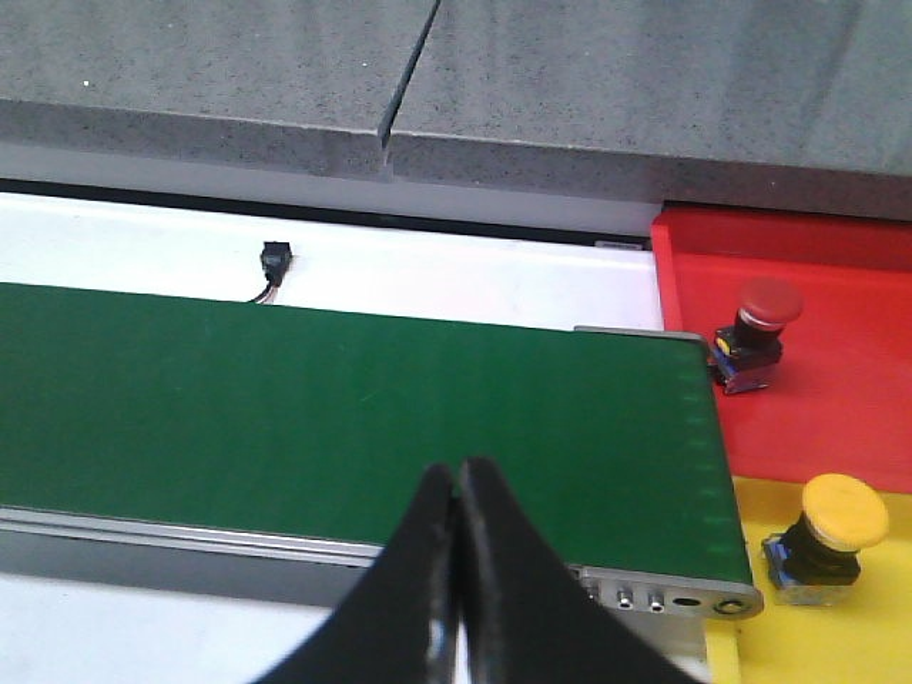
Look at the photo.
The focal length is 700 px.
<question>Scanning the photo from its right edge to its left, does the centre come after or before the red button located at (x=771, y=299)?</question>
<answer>after</answer>
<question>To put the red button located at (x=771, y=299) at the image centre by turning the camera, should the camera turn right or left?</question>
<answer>right</answer>
